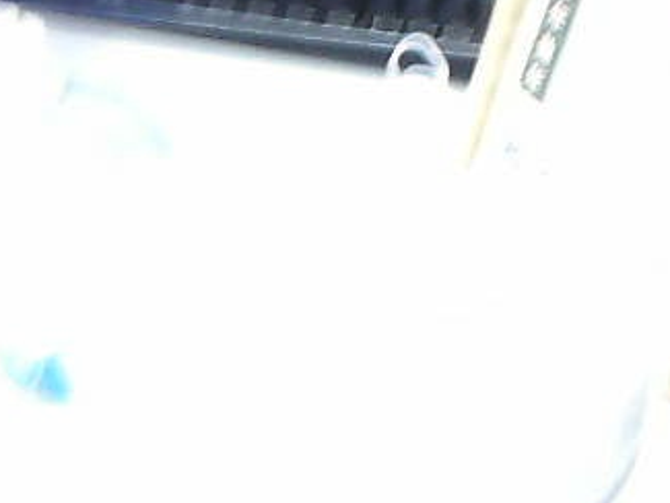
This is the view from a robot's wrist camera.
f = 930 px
Operator: Let me know the depth of the surface at 17,359. [inches]
Robot: ~13.2 inches
Operator: How far are the surface at 302,396 and the surface at 330,440 from each other (inches)?
Robot: ~0.9 inches
Operator: Is the surface at 157,244 out past 9 inches from the camera?
Robot: yep
Operator: Which has more distance from the camera: the surface at 330,440 or the surface at 409,11?
Robot: the surface at 409,11
Operator: Can you tell how far the surface at 244,97 is from the camera (inches)?
Robot: ~19.0 inches
Operator: Is distance camera to the surface at 332,302 smaller than 22 inches?
Robot: yep
Operator: what depth is the surface at 302,396 at
[inches]
Robot: ~13.2 inches
